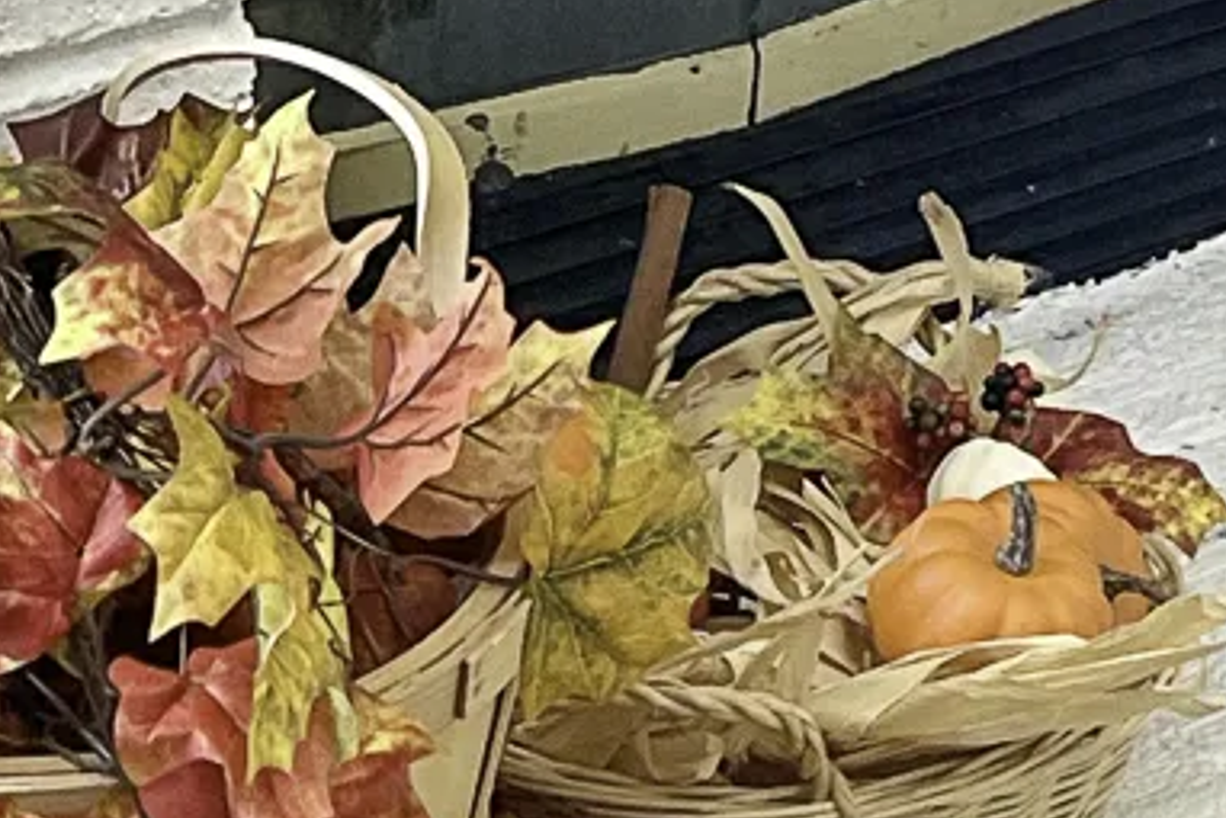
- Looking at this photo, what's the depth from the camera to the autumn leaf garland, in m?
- 1.6 m.
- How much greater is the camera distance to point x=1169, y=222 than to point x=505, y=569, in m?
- 0.8 m.
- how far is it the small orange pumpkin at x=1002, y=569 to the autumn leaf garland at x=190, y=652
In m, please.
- 0.4 m.
